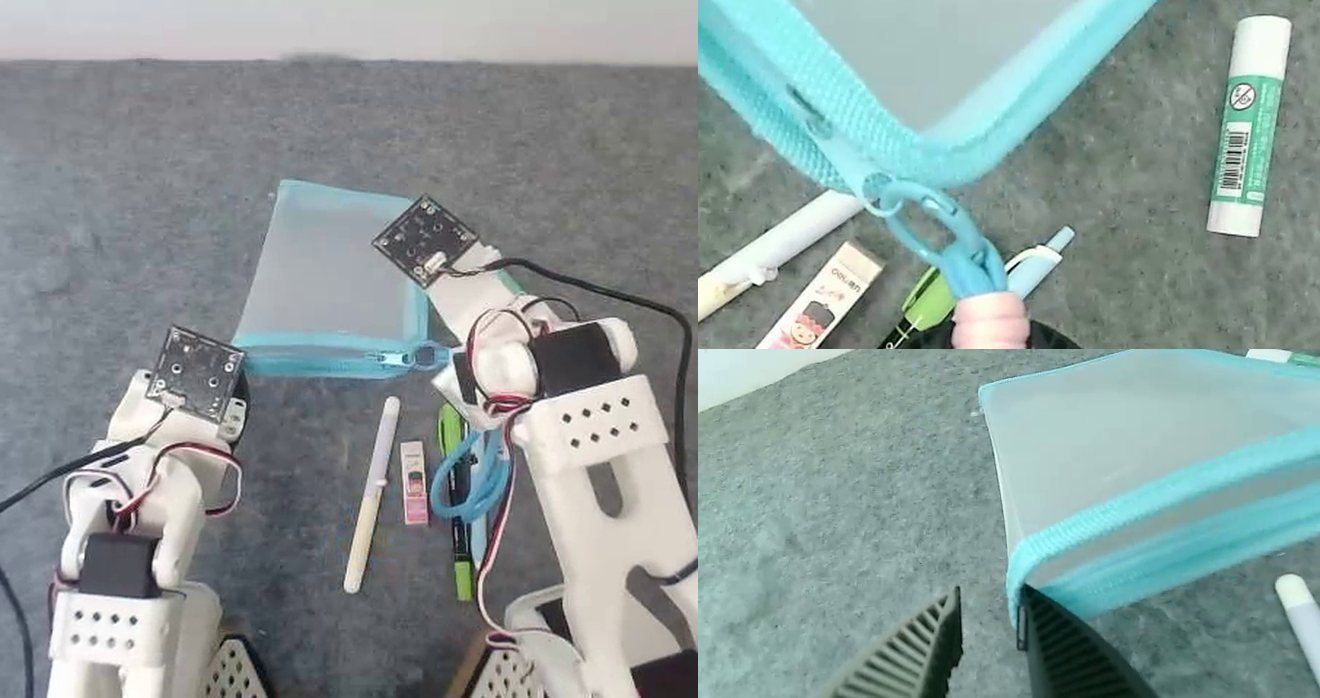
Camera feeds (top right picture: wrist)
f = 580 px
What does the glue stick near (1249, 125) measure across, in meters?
roughly 0.020 m
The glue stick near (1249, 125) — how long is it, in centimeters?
Somewhere around 8.2 cm.
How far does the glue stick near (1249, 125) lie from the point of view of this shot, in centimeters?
The glue stick near (1249, 125) sits about 21.8 cm away.
